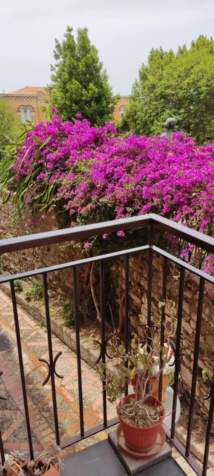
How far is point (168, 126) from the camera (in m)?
5.301
